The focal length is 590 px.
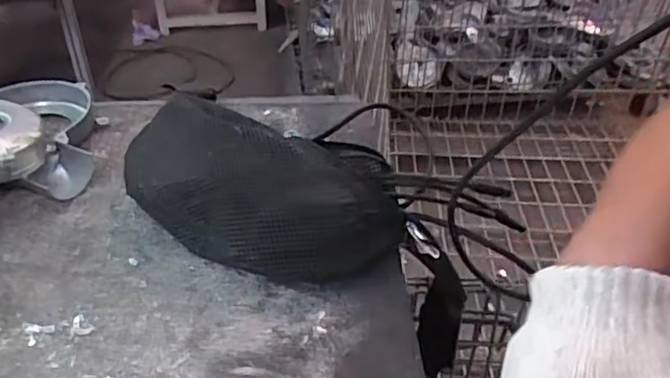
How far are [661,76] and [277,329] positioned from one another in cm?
170.1

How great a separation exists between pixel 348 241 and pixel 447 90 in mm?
1386

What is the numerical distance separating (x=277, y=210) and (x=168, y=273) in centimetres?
10.5

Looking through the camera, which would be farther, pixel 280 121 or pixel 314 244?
pixel 280 121

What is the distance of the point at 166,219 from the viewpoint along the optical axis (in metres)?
0.486

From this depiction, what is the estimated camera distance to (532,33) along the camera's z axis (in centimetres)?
170.5

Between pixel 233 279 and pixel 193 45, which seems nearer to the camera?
pixel 233 279

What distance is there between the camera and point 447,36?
1.764 m

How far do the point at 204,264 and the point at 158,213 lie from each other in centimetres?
6.1

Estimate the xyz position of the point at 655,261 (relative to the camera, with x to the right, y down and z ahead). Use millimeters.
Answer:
(174, 40, 350)

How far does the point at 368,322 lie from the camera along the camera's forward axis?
435mm

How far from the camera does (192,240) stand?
0.478 meters

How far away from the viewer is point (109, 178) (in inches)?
22.02

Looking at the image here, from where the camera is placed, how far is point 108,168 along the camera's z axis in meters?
0.573

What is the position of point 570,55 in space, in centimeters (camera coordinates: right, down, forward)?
(64.5, -37.1, 174.2)

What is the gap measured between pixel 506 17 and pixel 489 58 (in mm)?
122

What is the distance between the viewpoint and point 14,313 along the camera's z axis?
0.425 meters

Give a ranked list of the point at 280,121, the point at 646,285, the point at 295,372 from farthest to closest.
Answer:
1. the point at 280,121
2. the point at 295,372
3. the point at 646,285

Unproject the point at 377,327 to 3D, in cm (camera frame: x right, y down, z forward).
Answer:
(2.9, 10.0, 43.4)

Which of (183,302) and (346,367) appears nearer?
(346,367)

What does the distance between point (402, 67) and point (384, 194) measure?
128.5 cm

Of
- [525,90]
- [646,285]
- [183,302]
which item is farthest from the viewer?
[525,90]

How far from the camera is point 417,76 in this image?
1.748m
